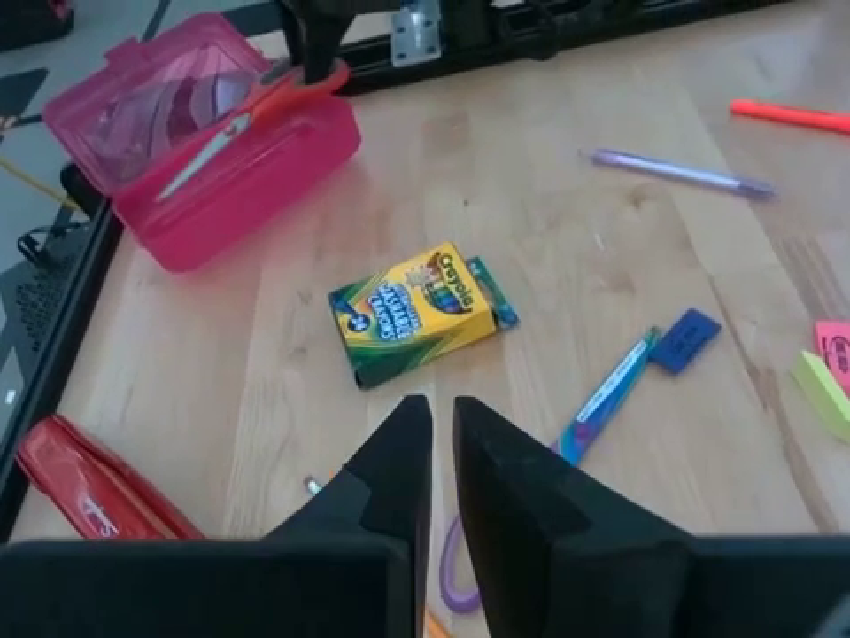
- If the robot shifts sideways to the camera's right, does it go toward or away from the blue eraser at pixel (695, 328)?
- Toward.
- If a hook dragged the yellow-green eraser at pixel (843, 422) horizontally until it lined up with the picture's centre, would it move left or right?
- Left.
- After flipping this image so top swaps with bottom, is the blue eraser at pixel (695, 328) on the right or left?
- Right.
